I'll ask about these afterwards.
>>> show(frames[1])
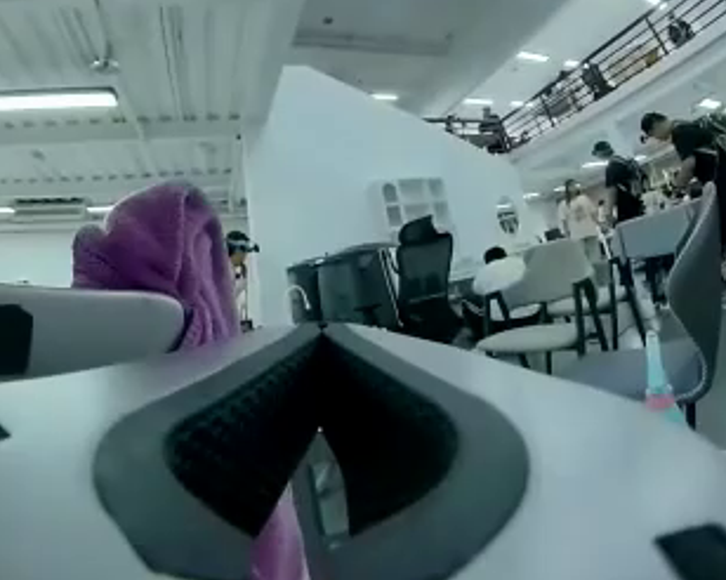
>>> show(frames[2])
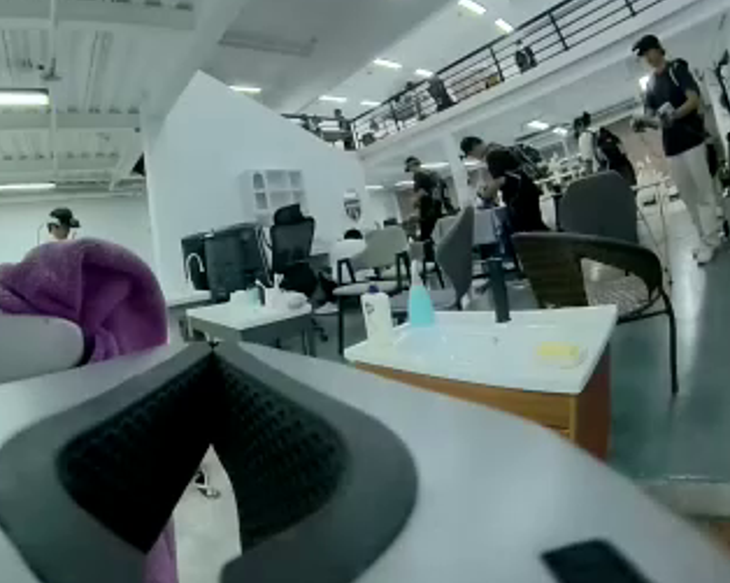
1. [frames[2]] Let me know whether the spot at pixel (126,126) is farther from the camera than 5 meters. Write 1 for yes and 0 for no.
0
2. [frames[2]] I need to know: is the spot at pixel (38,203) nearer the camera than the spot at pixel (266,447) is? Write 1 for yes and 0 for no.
0
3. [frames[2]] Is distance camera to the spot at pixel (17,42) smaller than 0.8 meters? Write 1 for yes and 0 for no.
0
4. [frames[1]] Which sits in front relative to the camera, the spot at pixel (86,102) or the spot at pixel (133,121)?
Pretty sure it's the spot at pixel (86,102).
